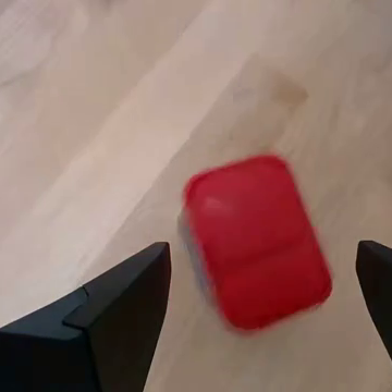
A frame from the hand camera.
Please estimate the fingertips' distance from the packet seen at column 256, row 240. Measure in metres. Digits only.
Answer: 0.028
